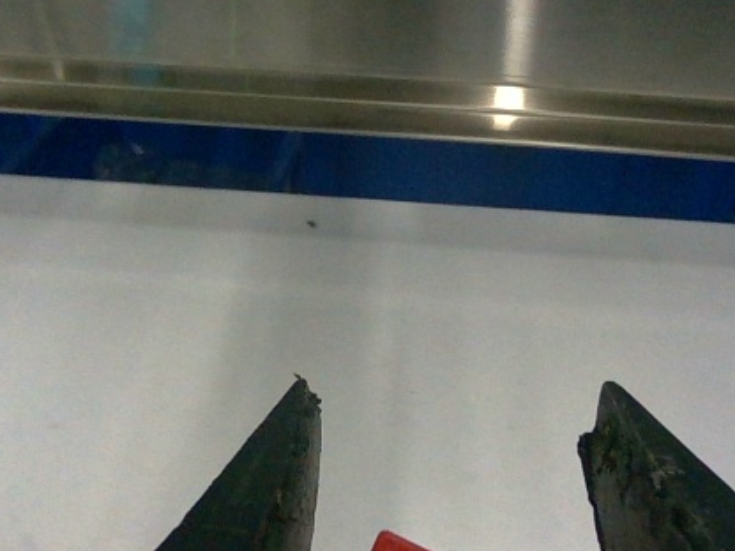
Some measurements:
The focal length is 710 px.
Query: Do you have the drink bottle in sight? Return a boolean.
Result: False
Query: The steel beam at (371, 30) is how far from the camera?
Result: 13.0 inches.
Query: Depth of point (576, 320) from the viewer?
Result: 15.2 inches.
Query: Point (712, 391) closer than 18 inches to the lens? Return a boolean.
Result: True
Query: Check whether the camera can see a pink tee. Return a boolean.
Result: False
